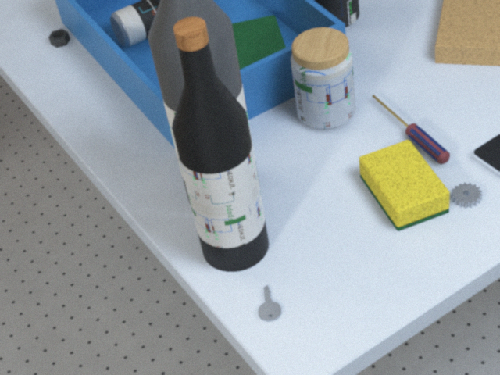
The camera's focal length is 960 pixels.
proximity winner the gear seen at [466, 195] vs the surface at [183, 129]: surface at [183, 129]
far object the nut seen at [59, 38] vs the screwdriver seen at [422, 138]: nut
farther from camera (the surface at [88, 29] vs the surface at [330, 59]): surface at [88, 29]
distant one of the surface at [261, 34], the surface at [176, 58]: surface at [261, 34]
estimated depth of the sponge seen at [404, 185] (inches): 42.3
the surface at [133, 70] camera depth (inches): 48.2
